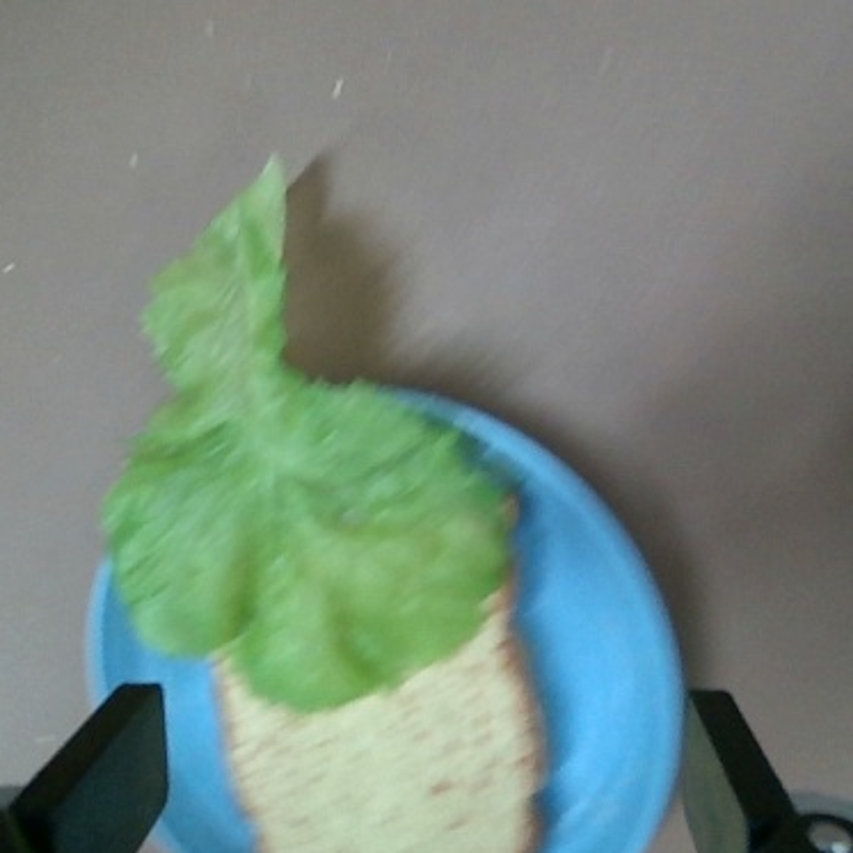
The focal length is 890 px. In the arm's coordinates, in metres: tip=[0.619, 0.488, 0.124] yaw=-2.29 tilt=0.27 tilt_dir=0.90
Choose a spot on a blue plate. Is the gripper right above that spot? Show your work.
Blue plate: at (591, 614)
Going straight down, the gripper lands at: (549, 537)
Gap right in the picture: about 0.013 m
Gap up in the picture: about -0.024 m
Picture right, in the arm's axes = (cos(yaw), sin(yaw)) = (cos(-2.29), sin(-2.29)) = (-0.659, -0.752)
Picture up, in the arm's axes = (-sin(yaw), cos(yaw)) = (0.752, -0.659)
Move = gap right * picture right + gap up * picture up = 0.013 * (-0.659, -0.752) + (-0.024) * (0.752, -0.659) = (-0.027, 0.006) m
Target = tip + move = (0.619, 0.488) + (-0.027, 0.006) = (0.592, 0.494) m
Distance to move = sqrt((-0.027)^2 + 0.006^2) = 0.028 m
Lined up (within 0.02 m)? 0.028 >= 0.02, so no
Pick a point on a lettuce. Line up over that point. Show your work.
Lettuce: at (312, 531)
Going straight down, the gripper lands at: (549, 537)
Gap right in the picture: about -0.068 m
Gap up in the picture: about 0.004 m
Picture right, in the arm's axes = (cos(yaw), sin(yaw)) = (cos(-2.29), sin(-2.29)) = (-0.659, -0.752)
Picture up, in the arm's axes = (-sin(yaw), cos(yaw)) = (0.752, -0.659)
Move = gap right * picture right + gap up * picture up = -0.068 * (-0.659, -0.752) + 0.004 * (0.752, -0.659) = (0.048, 0.049) m
Target = tip + move = (0.619, 0.488) + (0.048, 0.049) = (0.667, 0.537) m
Distance to move = sqrt(0.048^2 + 0.049^2) = 0.069 m
Already lined up (within 0.02 m)? 0.069 >= 0.02, so no
